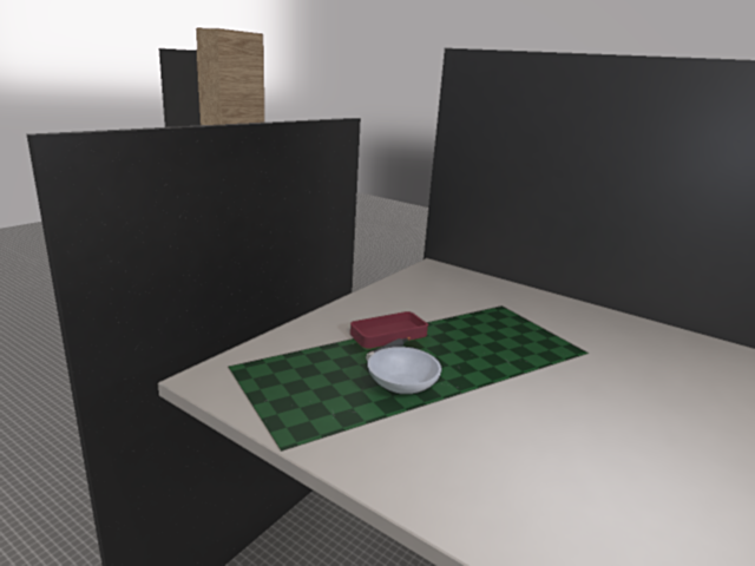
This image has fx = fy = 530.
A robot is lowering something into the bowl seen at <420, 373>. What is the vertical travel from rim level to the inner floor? approx. 3.5 cm
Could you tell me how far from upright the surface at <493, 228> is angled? approx. 0°
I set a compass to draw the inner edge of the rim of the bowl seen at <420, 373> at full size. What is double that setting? approx. 11.7 cm
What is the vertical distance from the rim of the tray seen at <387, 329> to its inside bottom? approx. 2.0 cm
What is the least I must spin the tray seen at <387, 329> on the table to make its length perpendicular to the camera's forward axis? approx. 29°
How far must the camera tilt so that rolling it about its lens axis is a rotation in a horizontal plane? approx. 68°
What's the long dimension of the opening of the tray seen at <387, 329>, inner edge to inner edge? approx. 14.1 cm
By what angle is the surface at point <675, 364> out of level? approx. 0°
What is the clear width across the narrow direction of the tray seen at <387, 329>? approx. 6.8 cm
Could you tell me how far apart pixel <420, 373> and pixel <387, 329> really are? approx. 18.4 cm
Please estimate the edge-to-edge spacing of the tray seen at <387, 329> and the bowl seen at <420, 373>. approx. 7.4 cm
